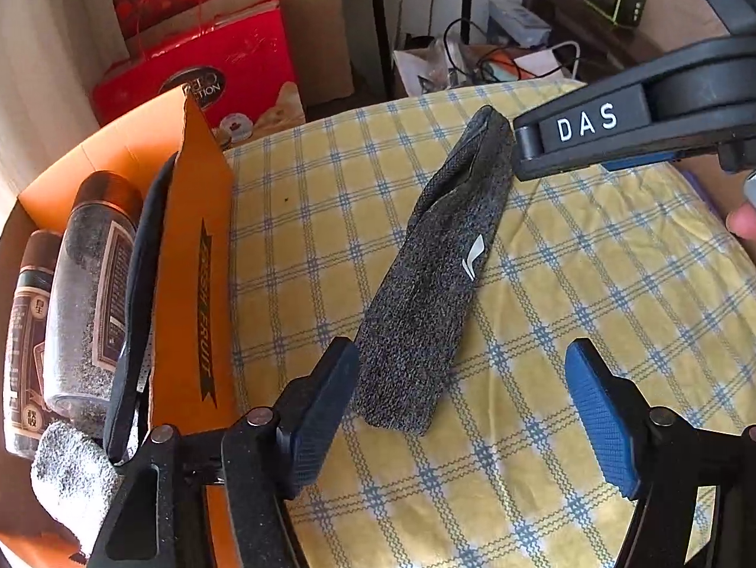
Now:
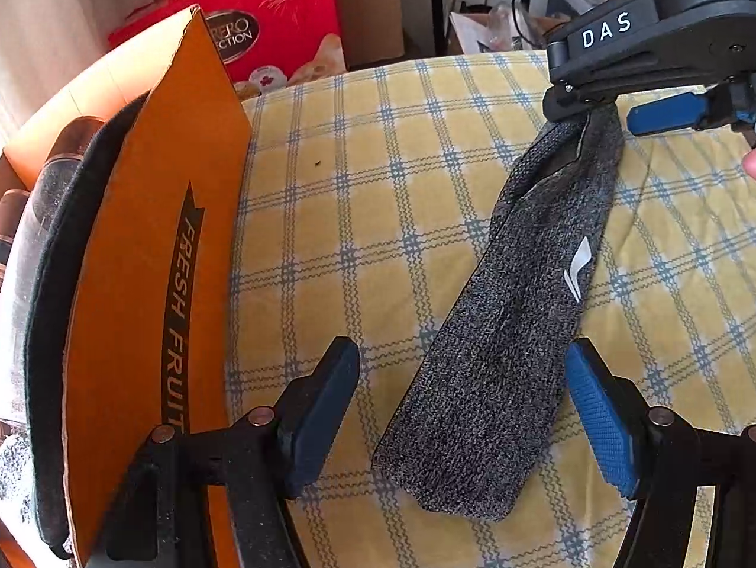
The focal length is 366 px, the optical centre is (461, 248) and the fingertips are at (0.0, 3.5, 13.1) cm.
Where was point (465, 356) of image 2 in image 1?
[388, 316]
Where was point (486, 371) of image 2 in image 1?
[403, 326]
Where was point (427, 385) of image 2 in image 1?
[365, 337]
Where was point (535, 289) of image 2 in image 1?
[440, 273]
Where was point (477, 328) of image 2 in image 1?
[396, 299]
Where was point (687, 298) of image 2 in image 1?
[569, 273]
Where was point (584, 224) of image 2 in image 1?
[480, 225]
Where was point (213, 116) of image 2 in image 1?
[210, 172]
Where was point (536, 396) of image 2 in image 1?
[439, 341]
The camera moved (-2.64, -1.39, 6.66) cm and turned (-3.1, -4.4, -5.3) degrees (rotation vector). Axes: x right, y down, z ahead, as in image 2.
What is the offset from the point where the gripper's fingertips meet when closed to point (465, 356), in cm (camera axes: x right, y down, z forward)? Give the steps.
Match in image 1: (388, 316)
Lens distortion: small
Corrected for the turn = (388, 316) rotated by (3.1, 4.4, 5.3) degrees = (412, 289)
Parallax in y = 289 − 356 = -67 px
Pixels from centre = 289 − 248 = 41 px
Depth = (focal length × move down − pixels from centre × move ahead) / parallax = (366 × (-1.39) − 41 × 6.66) / (-67) = (-508.74 − 273.06) / (-67) = -781.8 / (-67) = 11.7 cm
Right of the camera = (x − centre x) × depth / focal length = (465 − 461) × 11.7 / 366 = 0.1 cm
Down from the camera = (y − centre y) × depth / focal length = (356 − 248) × 11.7 / 366 = 3.5 cm
From the fingertips = (right, down, depth) − fingertips = (0.1, 3.5, 11.7) − (0.0, 3.5, 13.1) = (0.1, 0.0, -1.4) cm
Is that point where the fingertips would close? yes
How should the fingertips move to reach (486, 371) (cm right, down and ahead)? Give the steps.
Match in image 1: (403, 326)
Lens distortion: small
Corrected for the turn = (403, 326) rotated by (3.1, 4.4, 5.3) degrees = (426, 301)
Parallax in y = 301 − 371 = -70 px
Pixels from centre = 301 − 248 = 53 px
Depth = (focal length × move down − pixels from centre × move ahead) / parallax = (366 × (-1.39) − 53 × 6.66) / (-70) = (-508.74 − 352.98) / (-70) = -861.72 / (-70) = 12.3 cm
Right of the camera ≈ 0.9 cm
Down from the camera ≈ 4.3 cm
From the fingertips = (right, down, depth) − fingertips = (0.9, 4.3, 12.3) − (0.0, 3.5, 13.1) = (0.9, 0.8, -0.8) cm
Is that point where the fingertips would close? yes
